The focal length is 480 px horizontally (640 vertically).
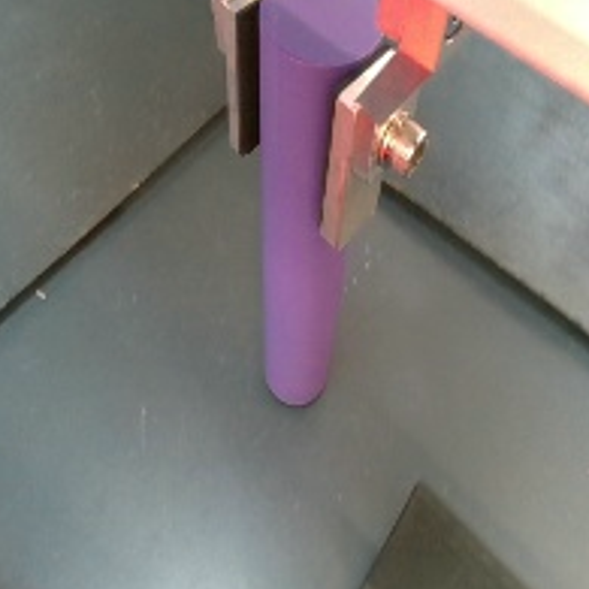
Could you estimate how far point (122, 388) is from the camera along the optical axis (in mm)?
240

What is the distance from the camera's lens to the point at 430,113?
0.281 meters

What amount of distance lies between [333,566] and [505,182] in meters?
0.177

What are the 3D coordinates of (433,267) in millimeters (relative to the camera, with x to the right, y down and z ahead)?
(81, -12, 281)

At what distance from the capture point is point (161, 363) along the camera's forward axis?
24.6cm

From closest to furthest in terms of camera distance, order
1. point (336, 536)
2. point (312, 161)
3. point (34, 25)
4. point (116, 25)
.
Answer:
point (312, 161)
point (336, 536)
point (34, 25)
point (116, 25)

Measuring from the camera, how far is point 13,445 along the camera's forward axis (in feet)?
0.735

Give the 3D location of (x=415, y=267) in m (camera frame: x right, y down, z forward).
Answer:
(0.070, -0.012, 0.280)

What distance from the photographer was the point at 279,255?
0.620 feet

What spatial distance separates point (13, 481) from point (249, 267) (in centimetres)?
14.4

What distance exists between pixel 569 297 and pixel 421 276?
75 mm

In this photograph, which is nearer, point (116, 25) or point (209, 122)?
point (116, 25)

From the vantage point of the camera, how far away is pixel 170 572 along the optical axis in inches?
8.06

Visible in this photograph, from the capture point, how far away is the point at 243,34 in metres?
0.137

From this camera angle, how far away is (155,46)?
0.946 ft

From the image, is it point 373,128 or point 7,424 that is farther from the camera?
point 7,424

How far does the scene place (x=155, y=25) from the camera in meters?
0.287

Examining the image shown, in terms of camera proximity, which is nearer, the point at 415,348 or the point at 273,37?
the point at 273,37

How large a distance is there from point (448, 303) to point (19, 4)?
0.874 ft

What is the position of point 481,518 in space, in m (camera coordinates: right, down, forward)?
(0.084, 0.076, 0.221)

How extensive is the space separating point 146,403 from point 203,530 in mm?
56

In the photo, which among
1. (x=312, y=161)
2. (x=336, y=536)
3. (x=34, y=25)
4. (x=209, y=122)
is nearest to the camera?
(x=312, y=161)

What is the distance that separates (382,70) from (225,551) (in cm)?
16.3
